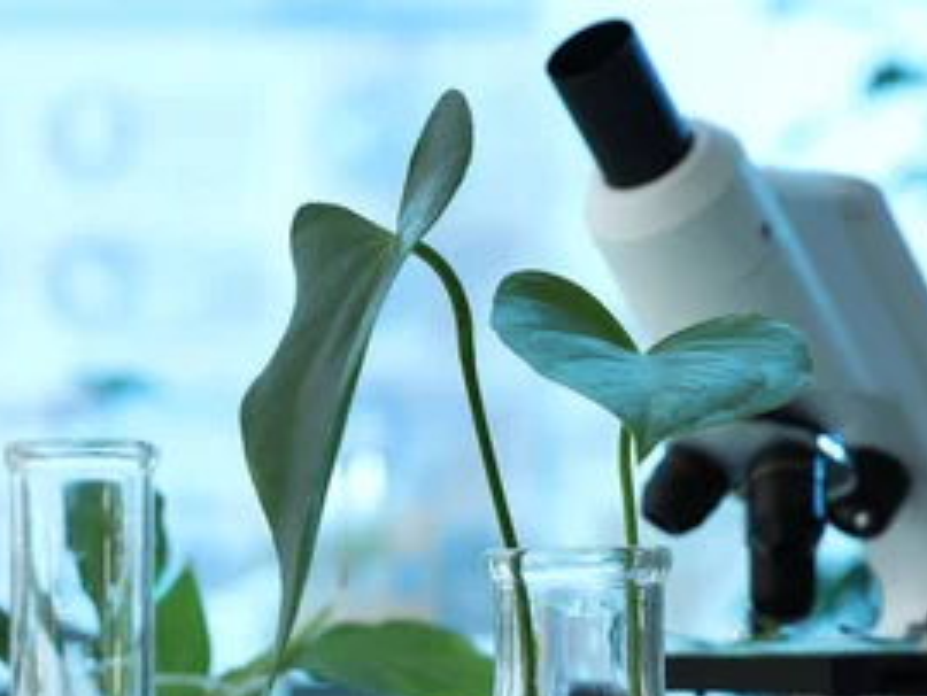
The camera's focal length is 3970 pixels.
The longest measurement of the green leaf located at (335, 346) is around 12.3 cm.
The green leaf located at (335, 346) lies at a distance from the green plant in water located at (591, 373) of about 5.5 cm.
